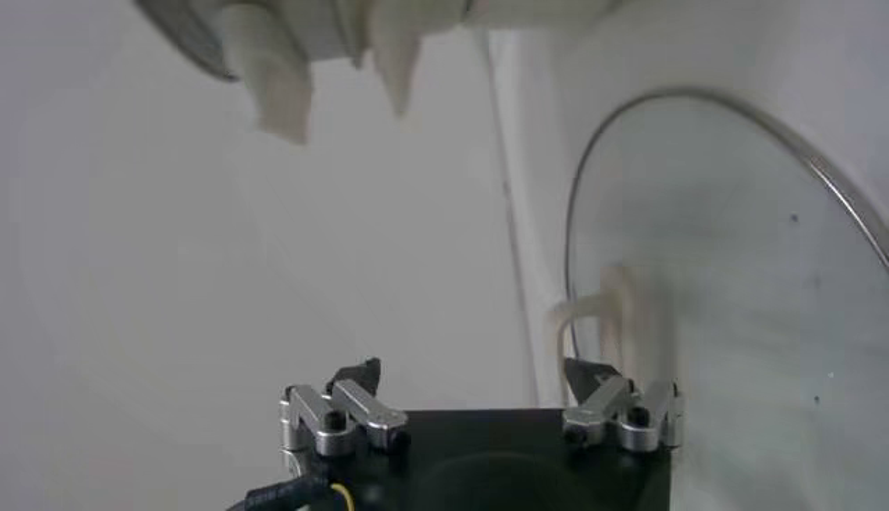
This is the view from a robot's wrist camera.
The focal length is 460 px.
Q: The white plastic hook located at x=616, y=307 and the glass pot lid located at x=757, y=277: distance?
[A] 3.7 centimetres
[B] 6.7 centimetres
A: B
